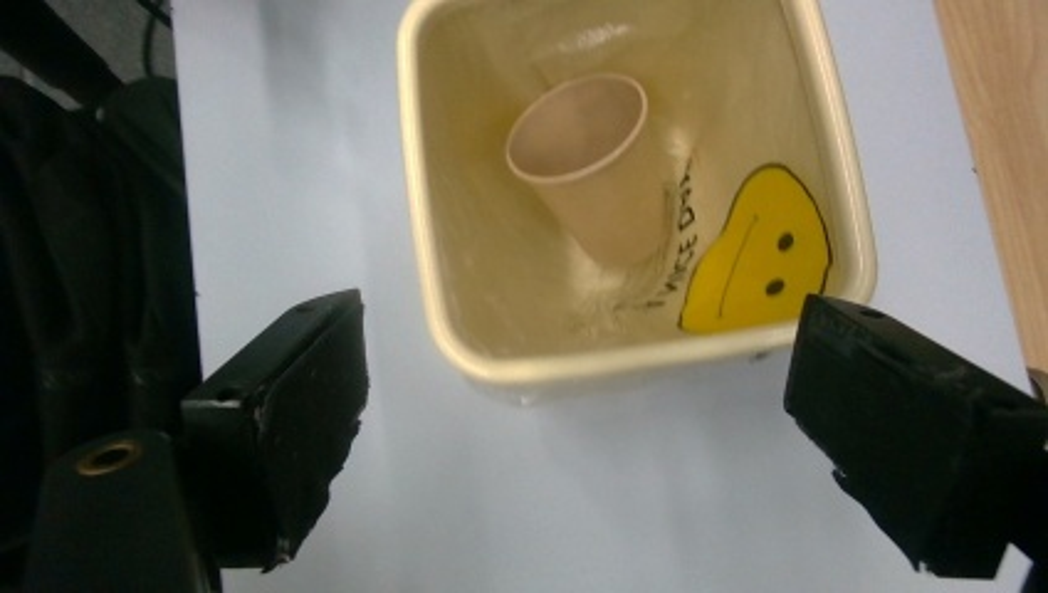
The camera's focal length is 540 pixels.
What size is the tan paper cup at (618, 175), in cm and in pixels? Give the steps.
Real span ≈ 9.3 cm
Edges: (546, 95), (663, 225)
Apparent span = √((663 − 546)² + (225 − 95)²) = 175 px
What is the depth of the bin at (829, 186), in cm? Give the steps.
Real span ≈ 15.9 cm
Edges: (410, 209), (853, 149)
Apparent span = √((853 − 410)² + (209 − 149)²) = 447 px
Depth = focal length × real span / apparent span = 540 × 15.9 / 447 = 19.2 cm
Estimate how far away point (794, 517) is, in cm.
31.6
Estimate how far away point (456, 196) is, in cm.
22.0
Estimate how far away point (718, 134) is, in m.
0.277
